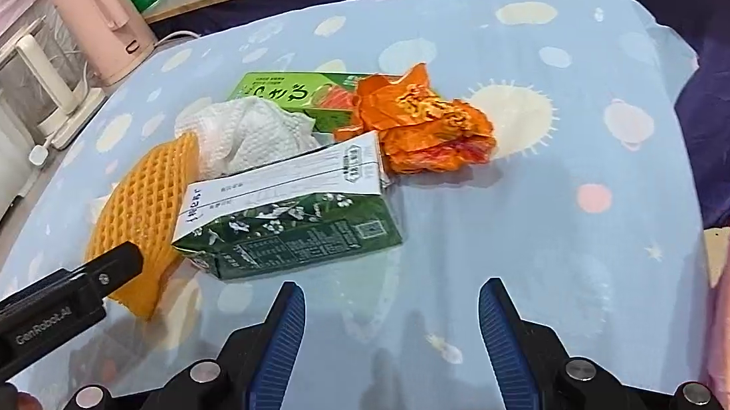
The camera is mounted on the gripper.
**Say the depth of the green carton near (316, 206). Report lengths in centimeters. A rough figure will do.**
Depth: 19 centimeters.

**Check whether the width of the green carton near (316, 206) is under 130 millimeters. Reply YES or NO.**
YES

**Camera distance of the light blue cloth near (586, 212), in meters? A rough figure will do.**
Approximately 0.20 meters.

